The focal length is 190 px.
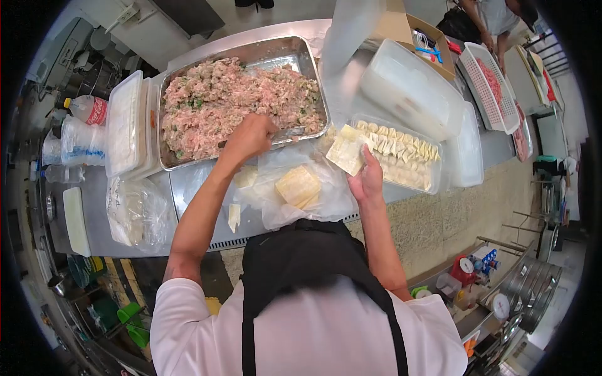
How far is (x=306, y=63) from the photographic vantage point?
0.463 metres

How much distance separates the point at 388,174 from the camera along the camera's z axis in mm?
503

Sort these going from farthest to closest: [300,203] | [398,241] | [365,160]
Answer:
[398,241]
[300,203]
[365,160]

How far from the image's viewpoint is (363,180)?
0.370 m

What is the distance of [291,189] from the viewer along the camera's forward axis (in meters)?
0.477

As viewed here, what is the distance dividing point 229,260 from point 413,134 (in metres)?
1.530

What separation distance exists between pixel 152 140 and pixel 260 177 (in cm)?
36.1

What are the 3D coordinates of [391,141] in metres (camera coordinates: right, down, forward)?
(0.243, -0.124, 0.466)

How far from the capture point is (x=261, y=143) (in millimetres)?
331

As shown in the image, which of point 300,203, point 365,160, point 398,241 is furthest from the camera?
point 398,241

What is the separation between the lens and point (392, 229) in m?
1.503

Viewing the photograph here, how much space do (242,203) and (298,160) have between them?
0.627ft

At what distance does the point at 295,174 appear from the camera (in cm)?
48.2

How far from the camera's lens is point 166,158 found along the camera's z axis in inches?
18.59

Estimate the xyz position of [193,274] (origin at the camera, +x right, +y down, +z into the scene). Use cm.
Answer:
(-17.7, 14.4, 25.7)

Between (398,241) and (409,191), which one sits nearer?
(409,191)

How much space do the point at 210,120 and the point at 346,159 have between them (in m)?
0.355

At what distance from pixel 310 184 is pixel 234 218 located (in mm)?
235

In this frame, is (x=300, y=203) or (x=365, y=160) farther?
(x=300, y=203)

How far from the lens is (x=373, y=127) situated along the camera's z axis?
0.477 m

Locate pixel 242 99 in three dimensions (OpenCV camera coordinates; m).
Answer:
(-0.148, -0.223, 0.436)

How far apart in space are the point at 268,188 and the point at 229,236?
19.0 centimetres

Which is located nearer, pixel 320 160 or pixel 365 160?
pixel 365 160
